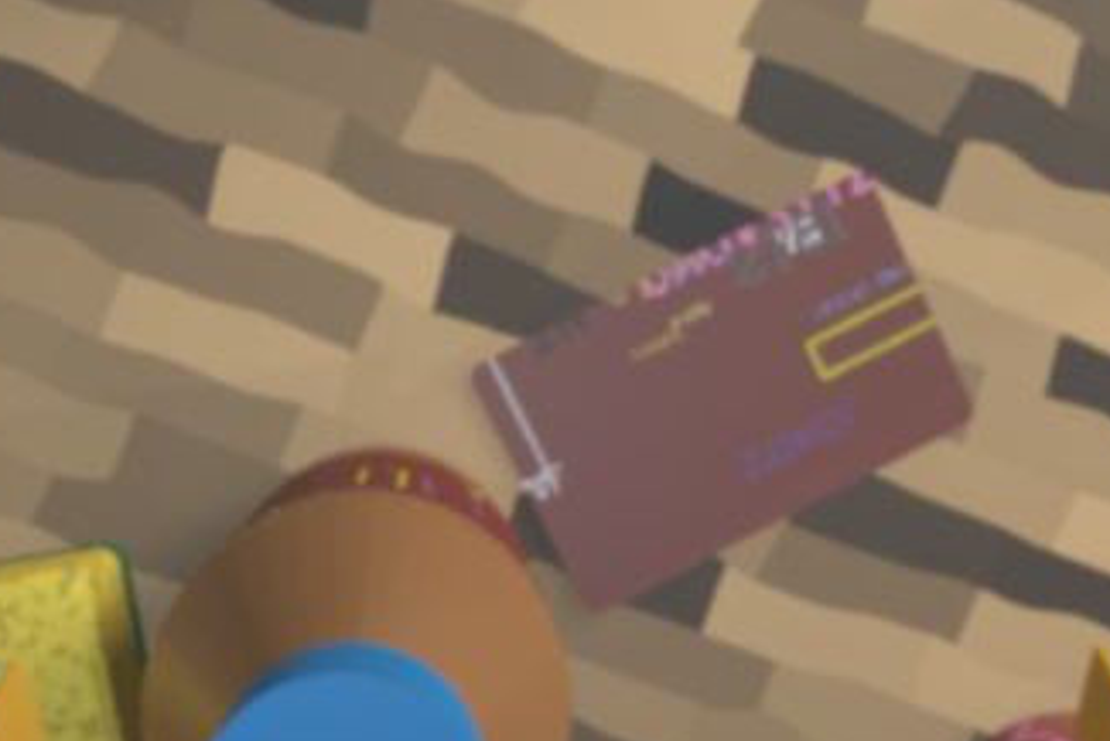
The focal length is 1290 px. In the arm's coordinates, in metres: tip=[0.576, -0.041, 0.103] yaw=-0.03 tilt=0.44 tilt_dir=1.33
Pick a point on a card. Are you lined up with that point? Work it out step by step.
Card: pixel (725, 394)
Going straight down, the gripper lands at: (524, 602)
Offset right in the image ≈ 0.046 m
Offset up in the image ≈ 0.021 m
Image right, in the arm's axes = (cos(yaw), sin(yaw)) = (cos(-0.03), sin(-0.03)) = (1.000, -0.030)
Image up, in the arm's axes = (-sin(yaw), cos(yaw)) = (0.030, 1.000)
Move = offset right · image right + offset up · image up = 0.046 · (1.000, -0.030) + 0.021 · (0.030, 1.000) = (0.047, 0.020) m
New position = tip + move = (0.576, -0.041) + (0.047, 0.020) = (0.623, -0.021) m
Distance to move = √(0.047² + 0.020²) = 0.051 m
Lined up (within 0.02 m)? 0.051 ≥ 0.02, so no
